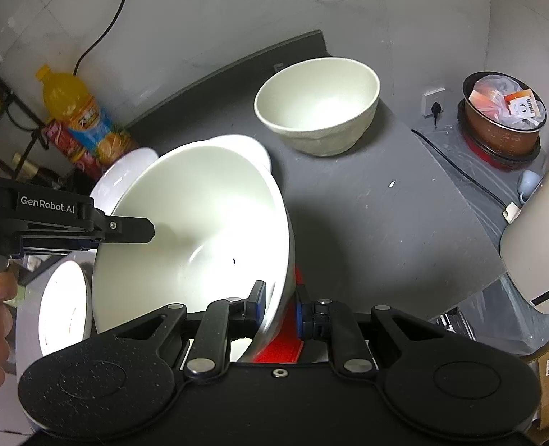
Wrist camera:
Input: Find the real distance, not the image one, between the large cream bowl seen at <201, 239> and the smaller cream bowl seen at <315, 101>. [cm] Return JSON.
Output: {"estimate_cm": 25.7}
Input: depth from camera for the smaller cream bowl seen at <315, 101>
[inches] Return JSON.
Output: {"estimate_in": 13.4}
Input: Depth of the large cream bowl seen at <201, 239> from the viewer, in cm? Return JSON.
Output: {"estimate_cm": 19.8}
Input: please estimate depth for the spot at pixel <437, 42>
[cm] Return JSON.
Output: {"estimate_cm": 46.7}
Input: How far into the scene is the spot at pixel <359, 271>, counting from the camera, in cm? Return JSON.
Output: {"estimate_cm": 24.2}
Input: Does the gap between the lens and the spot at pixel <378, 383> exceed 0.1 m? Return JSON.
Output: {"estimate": false}
